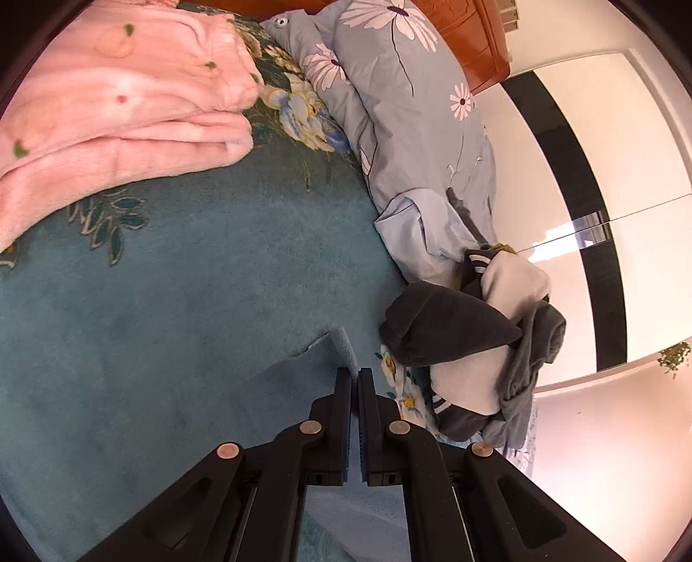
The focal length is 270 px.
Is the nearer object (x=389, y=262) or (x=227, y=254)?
(x=227, y=254)

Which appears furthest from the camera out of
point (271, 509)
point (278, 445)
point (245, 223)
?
point (245, 223)

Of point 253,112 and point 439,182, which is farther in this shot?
point 439,182

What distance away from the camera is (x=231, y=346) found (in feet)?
0.597

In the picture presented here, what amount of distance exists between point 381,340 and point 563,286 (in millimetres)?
1599

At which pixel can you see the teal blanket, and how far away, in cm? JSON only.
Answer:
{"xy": [195, 281], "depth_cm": 17.1}

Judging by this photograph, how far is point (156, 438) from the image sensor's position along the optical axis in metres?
0.119

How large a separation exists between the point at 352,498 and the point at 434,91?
0.712 m

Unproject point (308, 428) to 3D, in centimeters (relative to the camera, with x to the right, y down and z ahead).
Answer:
(-1.3, 3.8, 7.6)

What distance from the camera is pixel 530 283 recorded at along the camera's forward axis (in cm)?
35.5

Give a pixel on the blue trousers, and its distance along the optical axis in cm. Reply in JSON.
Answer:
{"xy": [312, 363], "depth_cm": 22.2}

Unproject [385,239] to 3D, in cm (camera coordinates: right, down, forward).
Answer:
(5.3, -9.6, 38.4)

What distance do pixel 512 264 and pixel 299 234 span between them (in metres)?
0.313

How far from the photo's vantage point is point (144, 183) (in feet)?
0.476

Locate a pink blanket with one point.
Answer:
[117, 100]

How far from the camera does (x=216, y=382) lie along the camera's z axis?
165 mm

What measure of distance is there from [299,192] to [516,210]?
4.956 ft

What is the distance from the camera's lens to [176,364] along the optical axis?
14.6cm

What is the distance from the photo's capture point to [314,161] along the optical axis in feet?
1.050

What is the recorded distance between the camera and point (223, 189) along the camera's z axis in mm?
206
